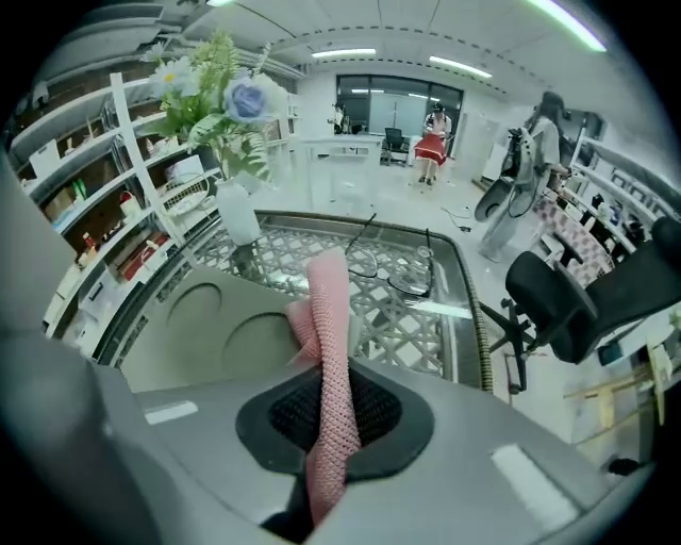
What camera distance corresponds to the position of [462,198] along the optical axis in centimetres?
223.9

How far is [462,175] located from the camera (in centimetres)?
329.0

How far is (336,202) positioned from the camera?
6.356 ft

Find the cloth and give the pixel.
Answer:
(328, 362)

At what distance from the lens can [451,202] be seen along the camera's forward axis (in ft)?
6.709

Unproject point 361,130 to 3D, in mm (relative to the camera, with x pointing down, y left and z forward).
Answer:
(-4034, -547, 3547)

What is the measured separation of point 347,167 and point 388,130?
11.641 feet

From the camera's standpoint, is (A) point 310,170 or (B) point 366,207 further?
(B) point 366,207

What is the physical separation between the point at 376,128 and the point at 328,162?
3.977m

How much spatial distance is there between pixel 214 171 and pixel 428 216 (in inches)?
106.54

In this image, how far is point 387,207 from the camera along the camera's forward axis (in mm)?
1864

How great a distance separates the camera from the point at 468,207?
2002 mm

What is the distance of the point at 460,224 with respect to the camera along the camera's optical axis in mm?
1613

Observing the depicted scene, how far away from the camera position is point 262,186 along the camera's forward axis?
8.417ft

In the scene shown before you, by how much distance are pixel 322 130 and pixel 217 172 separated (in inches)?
144.53

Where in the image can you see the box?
(230,326)

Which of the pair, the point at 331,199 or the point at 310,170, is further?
the point at 331,199

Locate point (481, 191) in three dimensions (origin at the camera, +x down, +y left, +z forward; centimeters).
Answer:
(-199.3, -328.4, 280.7)
